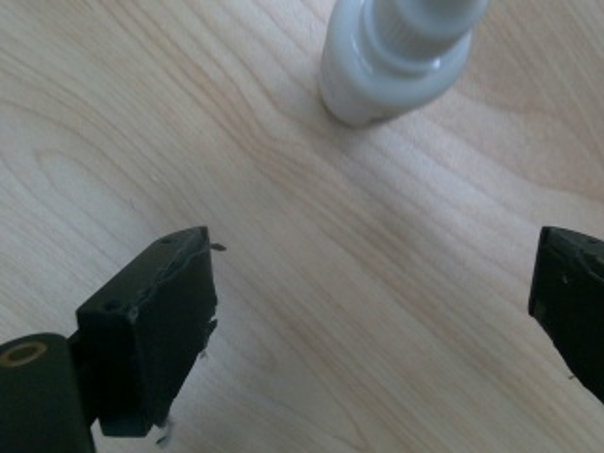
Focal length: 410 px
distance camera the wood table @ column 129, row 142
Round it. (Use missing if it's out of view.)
I'd estimate 13 cm.
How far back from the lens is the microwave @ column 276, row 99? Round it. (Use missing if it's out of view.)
missing
